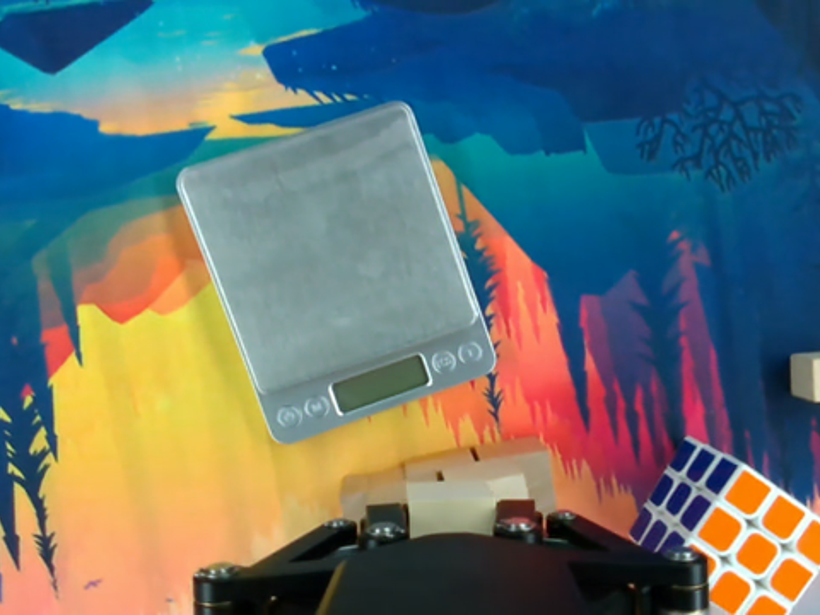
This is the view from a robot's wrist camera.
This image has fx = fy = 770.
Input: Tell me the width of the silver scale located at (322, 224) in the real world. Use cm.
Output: 10.4cm.
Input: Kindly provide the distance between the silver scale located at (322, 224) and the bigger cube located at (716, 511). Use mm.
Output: 204mm.
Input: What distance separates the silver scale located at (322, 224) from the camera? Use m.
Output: 0.334m.
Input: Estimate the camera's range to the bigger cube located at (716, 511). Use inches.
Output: 12.4in.
